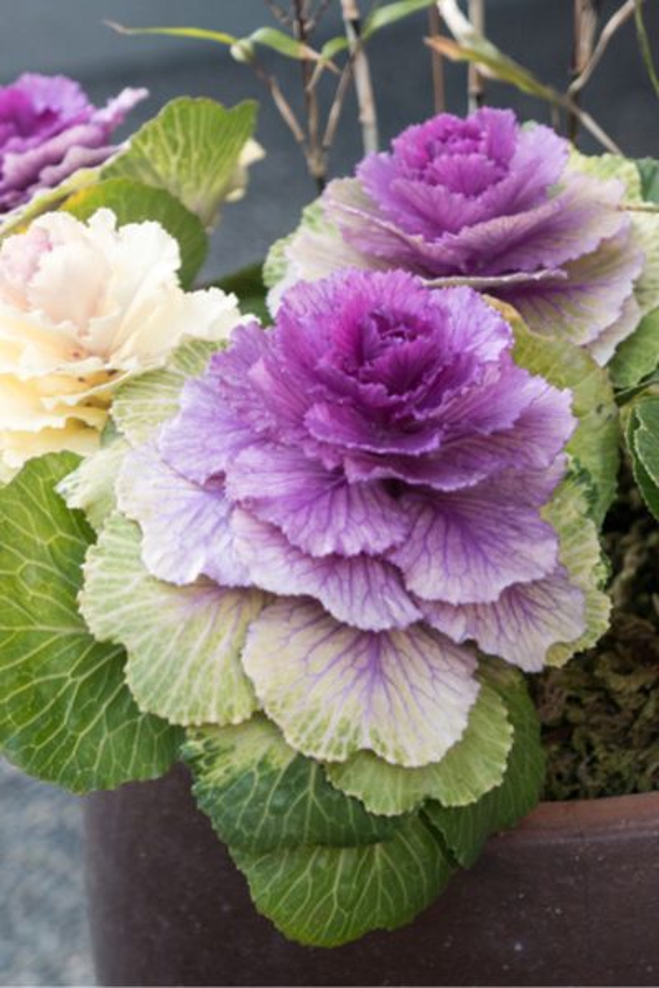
(1) Is the purple ornamental cabbage seen at (x=366, y=507) more than 0.1 m in width? Return a boolean.
Solution: true
(2) Find the real distance, not the image one, between the ruffled leaf seen at (x=359, y=685) and the purple ornamental cabbage seen at (x=366, y=507). Use metres.
Solution: 0.071 m
(3) Could you estimate how far the ruffled leaf seen at (x=359, y=685) is from the camera? Use metres.
Solution: 0.577 m
